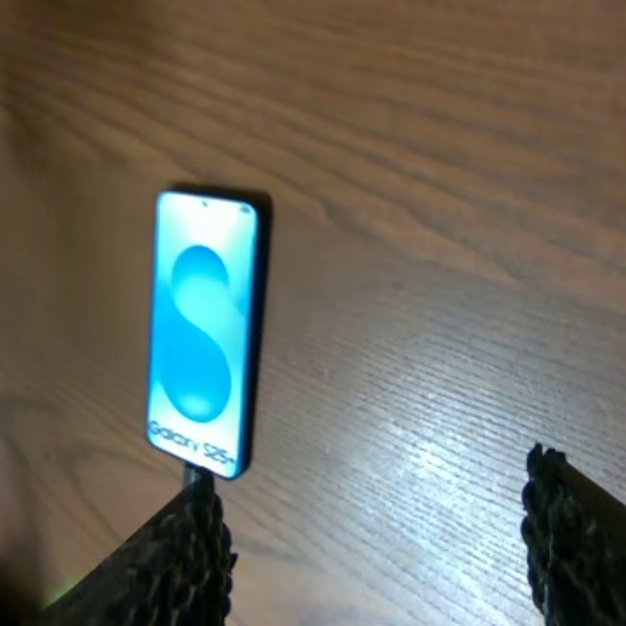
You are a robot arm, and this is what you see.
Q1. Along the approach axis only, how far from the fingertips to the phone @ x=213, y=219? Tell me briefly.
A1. Still 22.1 centimeters.

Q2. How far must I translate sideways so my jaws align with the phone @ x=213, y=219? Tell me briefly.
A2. Close to 7.8 centimeters left.

